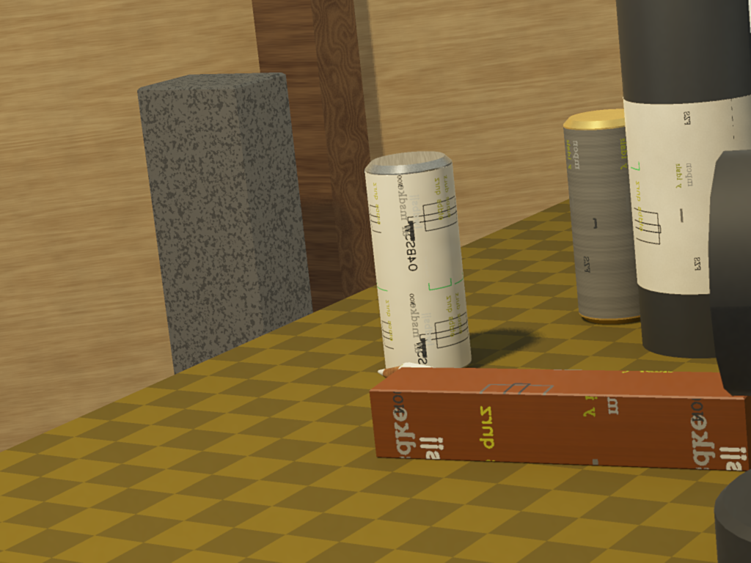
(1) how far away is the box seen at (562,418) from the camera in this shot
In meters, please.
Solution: 1.05
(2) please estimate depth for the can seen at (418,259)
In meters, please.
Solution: 1.22
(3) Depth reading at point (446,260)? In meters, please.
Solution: 1.23
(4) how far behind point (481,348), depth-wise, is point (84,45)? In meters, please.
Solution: 2.37
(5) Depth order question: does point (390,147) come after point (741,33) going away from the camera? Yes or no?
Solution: Yes
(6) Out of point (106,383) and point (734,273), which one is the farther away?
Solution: point (106,383)
